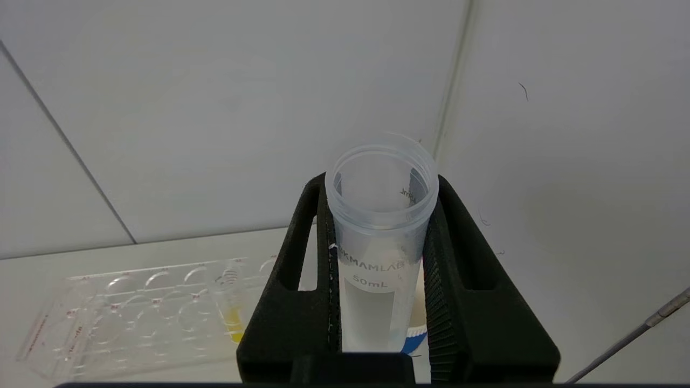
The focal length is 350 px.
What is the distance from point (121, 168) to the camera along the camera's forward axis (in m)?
0.383

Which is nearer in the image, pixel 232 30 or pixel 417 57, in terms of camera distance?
pixel 232 30

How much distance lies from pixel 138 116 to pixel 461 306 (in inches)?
14.21

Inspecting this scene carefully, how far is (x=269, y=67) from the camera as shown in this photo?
0.335 meters

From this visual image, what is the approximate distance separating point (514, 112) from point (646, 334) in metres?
0.180

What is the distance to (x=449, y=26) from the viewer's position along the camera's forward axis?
0.341 m

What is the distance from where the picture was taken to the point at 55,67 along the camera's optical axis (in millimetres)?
300

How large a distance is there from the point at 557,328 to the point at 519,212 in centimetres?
9.7

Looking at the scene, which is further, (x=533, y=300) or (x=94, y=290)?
(x=94, y=290)

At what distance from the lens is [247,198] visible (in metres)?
0.447

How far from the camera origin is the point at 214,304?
0.380 metres

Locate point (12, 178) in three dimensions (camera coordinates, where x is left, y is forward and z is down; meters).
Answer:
(0.354, 0.368, -0.022)

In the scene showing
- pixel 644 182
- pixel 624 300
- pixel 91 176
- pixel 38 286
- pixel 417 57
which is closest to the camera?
pixel 644 182

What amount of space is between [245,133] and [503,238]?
0.939ft

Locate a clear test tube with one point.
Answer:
[377,259]

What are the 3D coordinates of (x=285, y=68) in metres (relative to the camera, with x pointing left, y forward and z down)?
(0.060, 0.339, -0.126)

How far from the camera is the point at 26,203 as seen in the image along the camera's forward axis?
39.3 cm

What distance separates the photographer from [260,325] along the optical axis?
0.094 m
